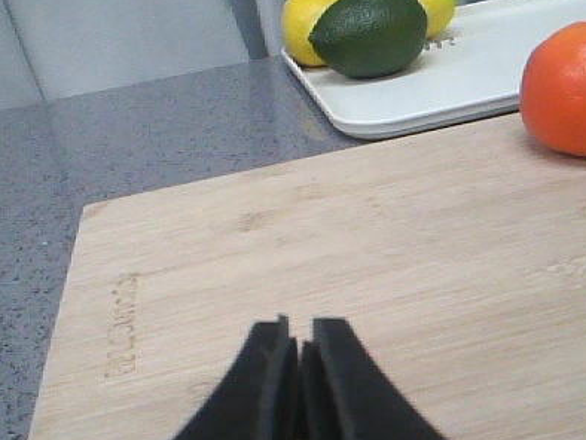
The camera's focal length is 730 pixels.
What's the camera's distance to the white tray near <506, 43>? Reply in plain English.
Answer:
The white tray near <506, 43> sits about 22.4 inches away.
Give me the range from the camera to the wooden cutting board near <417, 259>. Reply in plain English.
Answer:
Somewhere near 10.6 inches.
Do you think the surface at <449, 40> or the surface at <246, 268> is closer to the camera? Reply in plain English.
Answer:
Looks like the surface at <246, 268>.
